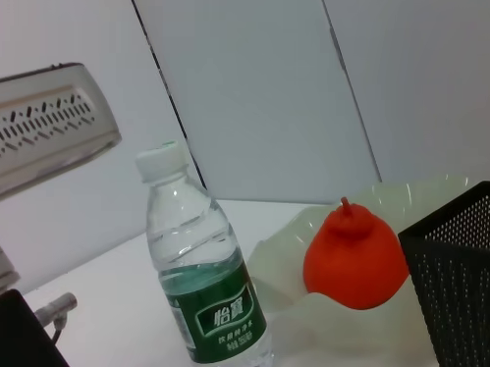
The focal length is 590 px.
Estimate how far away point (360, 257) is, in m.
0.461
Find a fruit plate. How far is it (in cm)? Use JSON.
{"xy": [305, 320], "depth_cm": 40.5}
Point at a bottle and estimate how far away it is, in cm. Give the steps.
Location: (199, 264)
Edges: (158, 276), (238, 247)
Span in the image = sqrt((238 - 158)^2 + (276 - 247)^2) = 85 px
Real span: about 5.7 cm
Depth = focal length * real span / span in the image = 590 * 5.7 / 85 = 39.6 cm
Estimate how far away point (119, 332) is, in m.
0.582
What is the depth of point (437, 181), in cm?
54.1
